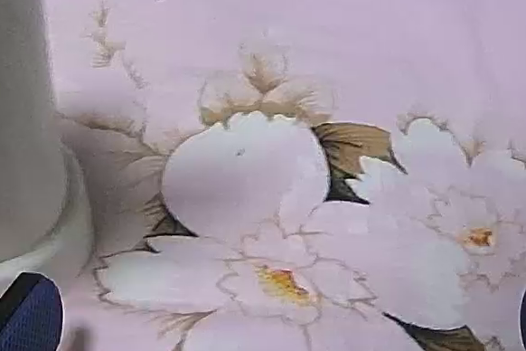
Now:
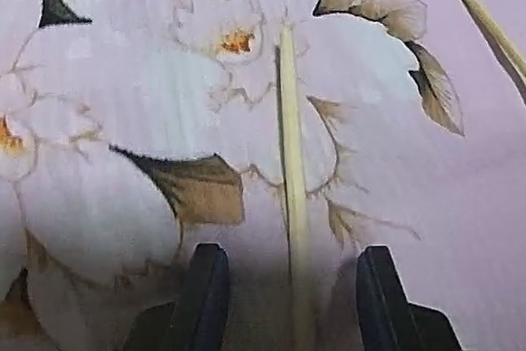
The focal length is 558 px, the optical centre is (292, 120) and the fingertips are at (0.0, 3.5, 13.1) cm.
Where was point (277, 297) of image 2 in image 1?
out of view
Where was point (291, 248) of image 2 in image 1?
out of view
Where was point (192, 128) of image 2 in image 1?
[447, 302]
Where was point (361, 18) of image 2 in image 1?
out of view
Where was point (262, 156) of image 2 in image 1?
[501, 332]
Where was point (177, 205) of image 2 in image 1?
out of view
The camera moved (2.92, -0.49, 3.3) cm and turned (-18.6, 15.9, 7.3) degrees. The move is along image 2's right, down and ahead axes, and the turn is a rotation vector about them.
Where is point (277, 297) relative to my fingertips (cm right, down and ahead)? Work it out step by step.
Same point in image 1: out of view, so can't triangulate
Depth ≈ 12.6 cm
Right of the camera = (x - centre x) · depth / focal length = (277 - 292) · 12.6 / 558 = -0.3 cm
Down from the camera = (y - centre y) · depth / focal length = (297 - 120) · 12.6 / 558 = 4.0 cm
From the fingertips = (right, down, depth) - fingertips = (-0.3, 4.0, 12.6) - (0.0, 3.5, 13.1) = (-0.3, 0.5, -0.5) cm
Is that point where the fingertips would close? yes
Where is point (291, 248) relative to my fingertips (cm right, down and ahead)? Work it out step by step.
Same point in image 1: out of view, so can't triangulate
Depth ≈ 13.2 cm
Right of the camera = (x - centre x) · depth / focal length = (291 - 292) · 13.2 / 558 = 0.0 cm
Down from the camera = (y - centre y) · depth / focal length = (248 - 120) · 13.2 / 558 = 3.0 cm
From the fingertips = (right, down, depth) - fingertips = (0.0, 3.0, 13.2) - (0.0, 3.5, 13.1) = (0.0, -0.5, 0.1) cm
Is that point where the fingertips would close? yes
